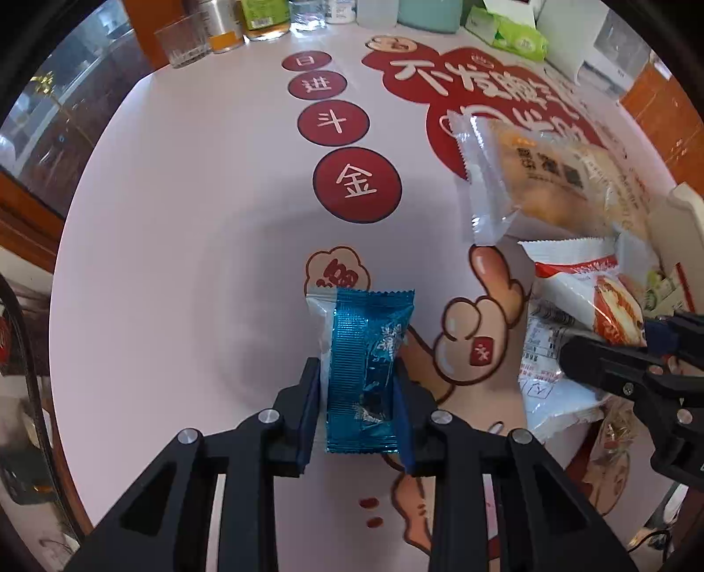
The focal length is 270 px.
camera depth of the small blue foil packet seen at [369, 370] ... 10 cm.
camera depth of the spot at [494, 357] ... 13 cm.
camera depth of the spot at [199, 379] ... 13 cm.
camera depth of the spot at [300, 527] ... 11 cm.
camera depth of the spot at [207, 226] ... 15 cm.
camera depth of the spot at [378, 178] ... 16 cm.
